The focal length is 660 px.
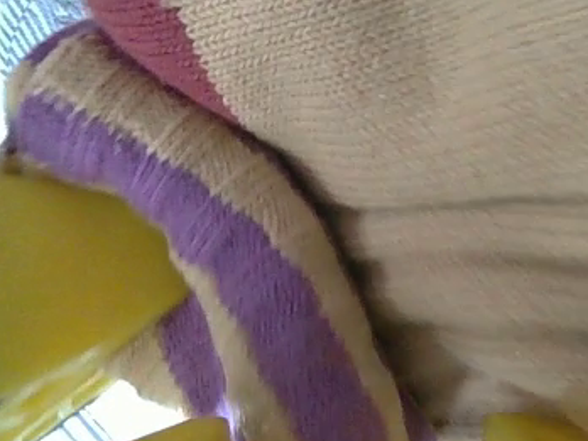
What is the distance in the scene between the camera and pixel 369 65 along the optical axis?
78 millimetres

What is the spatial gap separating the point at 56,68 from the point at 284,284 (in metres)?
0.04

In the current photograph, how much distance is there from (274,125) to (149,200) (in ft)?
0.07

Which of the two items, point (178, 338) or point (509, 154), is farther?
point (178, 338)

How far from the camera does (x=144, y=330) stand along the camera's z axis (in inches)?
4.30

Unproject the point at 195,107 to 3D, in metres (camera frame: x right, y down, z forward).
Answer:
(-0.014, -0.016, 0.092)

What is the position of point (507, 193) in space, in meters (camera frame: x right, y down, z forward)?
(0.026, -0.003, 0.079)

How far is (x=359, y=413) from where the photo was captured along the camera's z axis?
0.300 ft

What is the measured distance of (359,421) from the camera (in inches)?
3.60

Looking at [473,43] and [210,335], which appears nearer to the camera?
[473,43]

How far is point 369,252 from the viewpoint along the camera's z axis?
0.10 metres

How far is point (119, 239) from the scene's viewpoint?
0.345ft

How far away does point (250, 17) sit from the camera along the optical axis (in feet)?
0.27

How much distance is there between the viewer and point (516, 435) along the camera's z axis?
3.18 inches

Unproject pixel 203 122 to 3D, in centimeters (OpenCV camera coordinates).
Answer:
(-1.2, -1.3, 9.1)

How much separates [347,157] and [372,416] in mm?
36

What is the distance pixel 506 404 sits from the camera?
0.09 metres

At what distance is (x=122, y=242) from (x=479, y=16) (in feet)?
0.21
